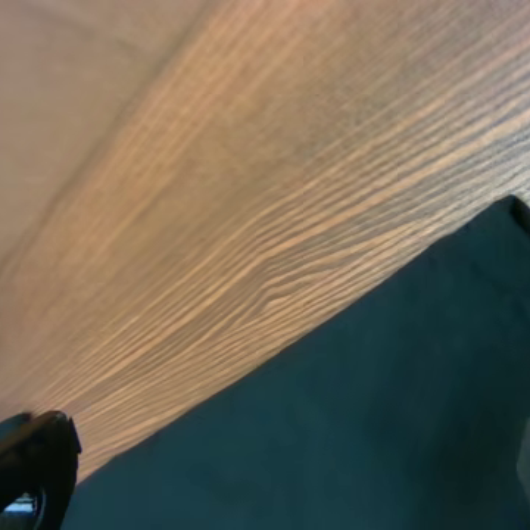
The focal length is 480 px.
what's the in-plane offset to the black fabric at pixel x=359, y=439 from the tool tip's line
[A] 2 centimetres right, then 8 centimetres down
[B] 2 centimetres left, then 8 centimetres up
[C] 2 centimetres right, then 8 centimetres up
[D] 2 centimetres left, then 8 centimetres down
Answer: A
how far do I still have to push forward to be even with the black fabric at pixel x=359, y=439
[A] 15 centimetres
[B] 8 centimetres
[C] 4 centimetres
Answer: B
